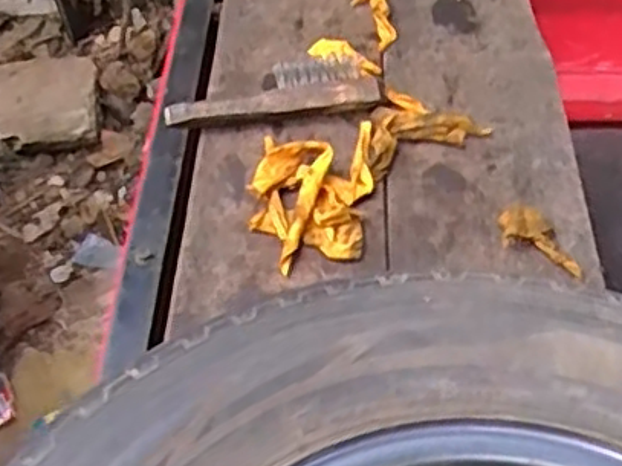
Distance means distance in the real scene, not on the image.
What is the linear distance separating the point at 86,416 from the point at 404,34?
571 millimetres

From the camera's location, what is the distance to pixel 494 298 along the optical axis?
48.6 centimetres

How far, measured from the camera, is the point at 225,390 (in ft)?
1.467

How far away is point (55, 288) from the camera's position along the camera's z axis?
5.723ft

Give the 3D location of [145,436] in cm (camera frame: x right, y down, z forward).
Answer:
(-8.2, 10.0, 43.4)

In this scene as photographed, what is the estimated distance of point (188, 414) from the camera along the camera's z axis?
440 millimetres

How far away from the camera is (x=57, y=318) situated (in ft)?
5.698

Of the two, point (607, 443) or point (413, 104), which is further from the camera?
point (413, 104)

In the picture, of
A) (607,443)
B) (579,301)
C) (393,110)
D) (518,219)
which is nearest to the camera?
(607,443)

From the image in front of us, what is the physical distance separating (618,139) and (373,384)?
905 millimetres

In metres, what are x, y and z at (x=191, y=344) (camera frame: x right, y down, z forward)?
(-0.064, 0.060, 0.471)

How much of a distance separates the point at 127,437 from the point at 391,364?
0.140m

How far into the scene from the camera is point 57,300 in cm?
174.5

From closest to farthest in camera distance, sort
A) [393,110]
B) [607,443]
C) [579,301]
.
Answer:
1. [607,443]
2. [579,301]
3. [393,110]

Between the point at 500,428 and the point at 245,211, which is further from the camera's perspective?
the point at 245,211

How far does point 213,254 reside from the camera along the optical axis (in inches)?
27.86

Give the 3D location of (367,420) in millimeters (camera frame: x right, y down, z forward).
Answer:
(29, 97, 451)

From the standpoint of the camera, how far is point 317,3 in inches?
36.09

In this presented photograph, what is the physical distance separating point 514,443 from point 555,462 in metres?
0.022

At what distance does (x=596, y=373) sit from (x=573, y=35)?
86.1cm

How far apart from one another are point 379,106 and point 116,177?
117.2 cm

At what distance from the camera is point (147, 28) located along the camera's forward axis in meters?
1.878

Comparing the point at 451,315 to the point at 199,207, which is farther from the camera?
the point at 199,207
